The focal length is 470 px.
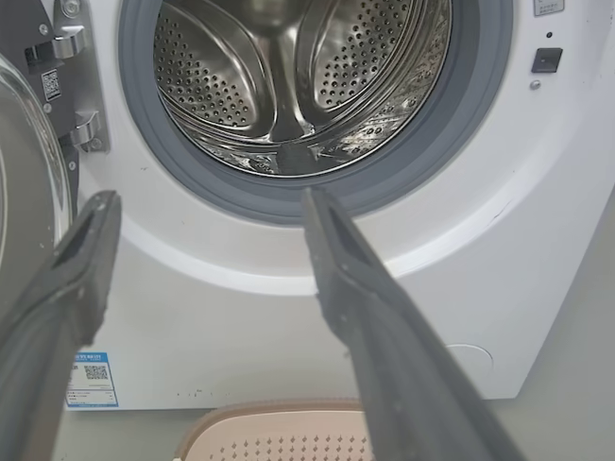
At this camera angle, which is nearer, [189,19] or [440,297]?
[440,297]

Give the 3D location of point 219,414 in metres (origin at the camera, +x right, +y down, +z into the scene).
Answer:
(-0.093, 0.190, 0.497)

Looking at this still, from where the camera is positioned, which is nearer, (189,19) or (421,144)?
(421,144)

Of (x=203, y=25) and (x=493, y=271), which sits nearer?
(x=493, y=271)

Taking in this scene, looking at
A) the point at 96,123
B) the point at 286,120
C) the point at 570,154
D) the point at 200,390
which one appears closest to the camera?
the point at 96,123

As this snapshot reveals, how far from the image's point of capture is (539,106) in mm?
465

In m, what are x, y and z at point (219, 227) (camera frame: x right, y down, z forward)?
(-0.094, -0.003, 0.489)

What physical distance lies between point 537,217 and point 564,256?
0.071m

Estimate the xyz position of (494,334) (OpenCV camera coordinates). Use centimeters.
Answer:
(21.8, 12.2, 61.9)

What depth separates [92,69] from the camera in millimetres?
369

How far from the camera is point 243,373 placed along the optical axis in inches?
23.63

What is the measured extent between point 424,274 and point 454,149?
5.53 inches

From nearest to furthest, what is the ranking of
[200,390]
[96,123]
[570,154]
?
[96,123] → [570,154] → [200,390]

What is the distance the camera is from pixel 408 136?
497 millimetres

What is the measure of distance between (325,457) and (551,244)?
339 mm

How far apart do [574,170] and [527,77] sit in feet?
0.350

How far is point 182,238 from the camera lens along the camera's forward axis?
490 mm

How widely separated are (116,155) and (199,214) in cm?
10.6

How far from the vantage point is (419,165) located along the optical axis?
0.486 m

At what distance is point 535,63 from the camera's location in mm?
440

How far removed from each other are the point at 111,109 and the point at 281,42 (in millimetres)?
432

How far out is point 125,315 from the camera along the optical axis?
51.7cm

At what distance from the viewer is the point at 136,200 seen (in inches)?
17.93
